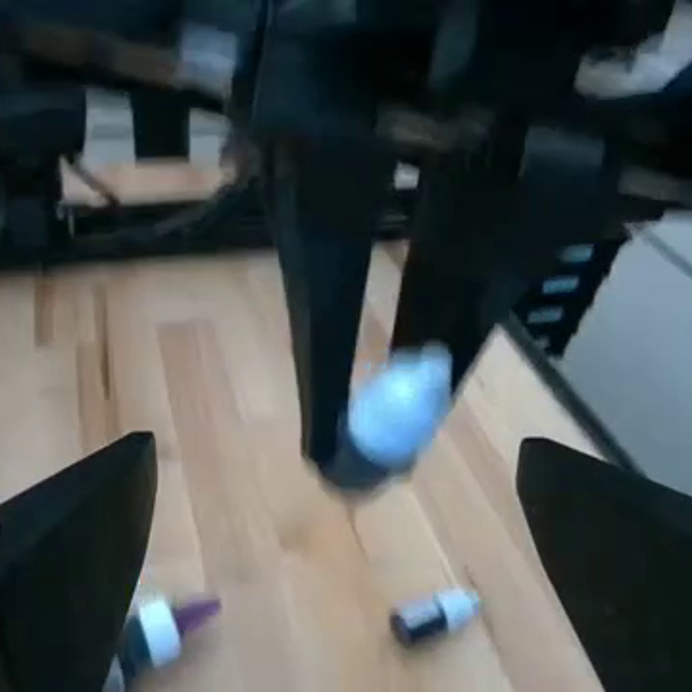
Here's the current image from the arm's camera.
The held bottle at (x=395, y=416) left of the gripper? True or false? false
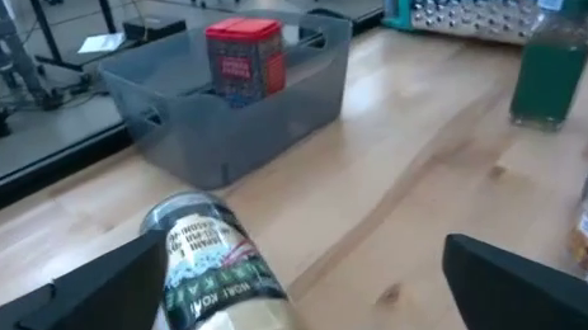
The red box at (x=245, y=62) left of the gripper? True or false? true
